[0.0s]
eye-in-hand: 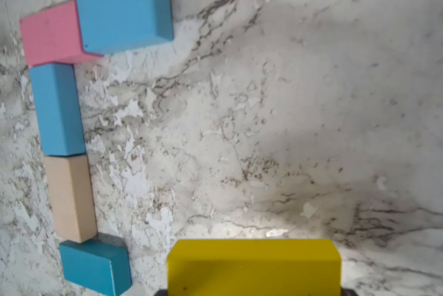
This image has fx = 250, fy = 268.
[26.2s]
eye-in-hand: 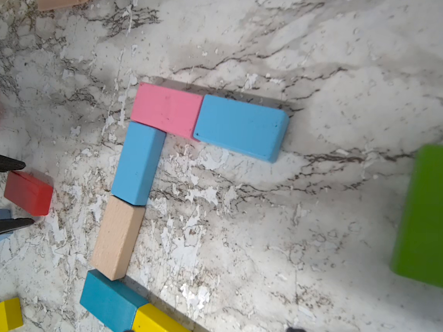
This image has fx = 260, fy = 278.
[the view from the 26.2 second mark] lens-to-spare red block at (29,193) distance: 26.5 centimetres
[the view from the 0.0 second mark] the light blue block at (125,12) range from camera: 13.4 centimetres
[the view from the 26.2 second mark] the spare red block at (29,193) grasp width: 3.6 centimetres
